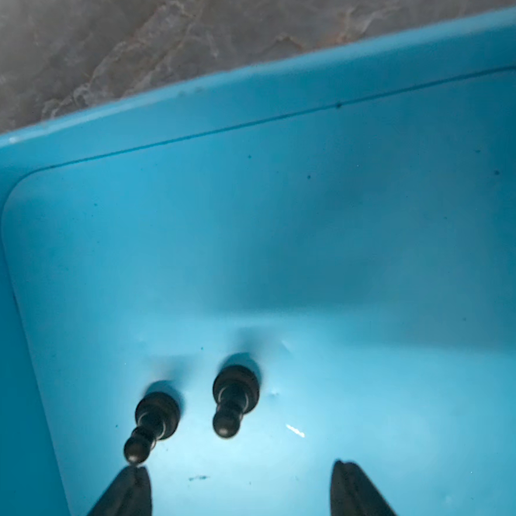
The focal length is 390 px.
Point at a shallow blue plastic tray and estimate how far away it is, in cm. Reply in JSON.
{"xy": [482, 221], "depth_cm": 11.0}
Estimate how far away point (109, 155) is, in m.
0.125
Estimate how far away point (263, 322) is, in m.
0.127
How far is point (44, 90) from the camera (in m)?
0.128
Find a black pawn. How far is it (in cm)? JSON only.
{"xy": [236, 381], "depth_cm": 12.5}
